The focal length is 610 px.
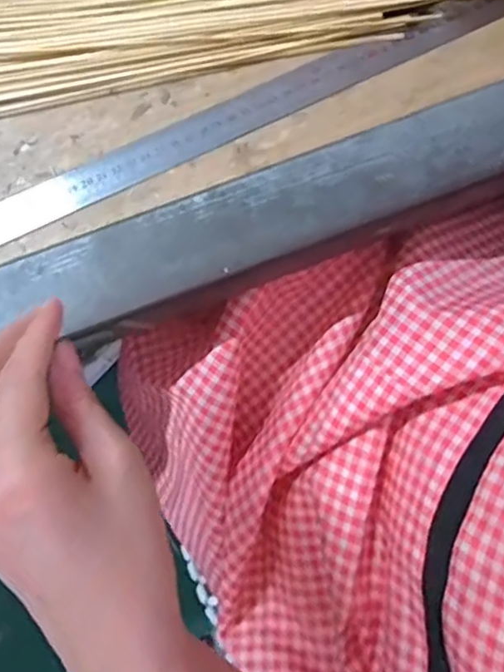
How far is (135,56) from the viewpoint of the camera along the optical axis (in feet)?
1.24

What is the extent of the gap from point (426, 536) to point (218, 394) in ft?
0.47

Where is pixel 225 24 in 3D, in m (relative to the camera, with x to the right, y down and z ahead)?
(-0.017, -0.210, 0.372)

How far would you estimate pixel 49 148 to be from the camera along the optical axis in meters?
0.37

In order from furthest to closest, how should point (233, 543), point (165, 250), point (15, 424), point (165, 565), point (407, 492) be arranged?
point (233, 543)
point (407, 492)
point (165, 250)
point (165, 565)
point (15, 424)

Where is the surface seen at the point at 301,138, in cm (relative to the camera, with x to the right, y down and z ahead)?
(3.1, -12.5, 36.2)

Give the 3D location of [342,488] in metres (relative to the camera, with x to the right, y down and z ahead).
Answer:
(0.055, 0.087, 0.406)

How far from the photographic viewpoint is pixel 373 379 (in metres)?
0.38

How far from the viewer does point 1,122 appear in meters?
0.38

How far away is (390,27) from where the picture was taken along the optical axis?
0.36m

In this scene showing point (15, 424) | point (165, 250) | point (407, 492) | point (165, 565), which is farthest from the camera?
point (407, 492)

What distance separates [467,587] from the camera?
0.35 meters

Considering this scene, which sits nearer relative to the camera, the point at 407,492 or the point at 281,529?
the point at 407,492

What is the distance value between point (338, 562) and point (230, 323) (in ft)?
0.51

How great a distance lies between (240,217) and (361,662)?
27.8cm

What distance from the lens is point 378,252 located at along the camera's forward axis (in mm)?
439

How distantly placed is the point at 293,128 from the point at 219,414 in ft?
0.63

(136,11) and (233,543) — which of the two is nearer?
(136,11)

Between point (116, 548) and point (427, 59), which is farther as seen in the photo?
point (427, 59)

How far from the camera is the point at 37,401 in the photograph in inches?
9.71

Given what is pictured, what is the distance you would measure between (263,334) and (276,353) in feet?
0.06

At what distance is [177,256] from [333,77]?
15.5 centimetres

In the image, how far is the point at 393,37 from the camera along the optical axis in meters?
0.36
